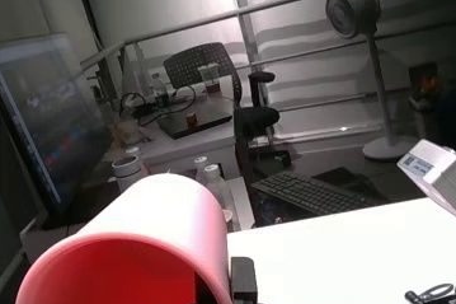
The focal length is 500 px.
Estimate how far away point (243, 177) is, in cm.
159.3
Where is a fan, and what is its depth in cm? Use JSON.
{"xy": [352, 5], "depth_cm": 261.7}
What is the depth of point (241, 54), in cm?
320.8
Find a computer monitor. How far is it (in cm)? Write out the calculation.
Pixel: (33, 75)
Endpoints: (17, 40), (83, 181)
Size in pixels = sqrt((83 - 17)**2 + (181 - 40)**2) = 156 px
Actual size ~ 35.8 cm
Depth = focal length * actual size / size in pixels = 500 * 35.8 / 156 = 114.7 cm
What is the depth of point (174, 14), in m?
3.198
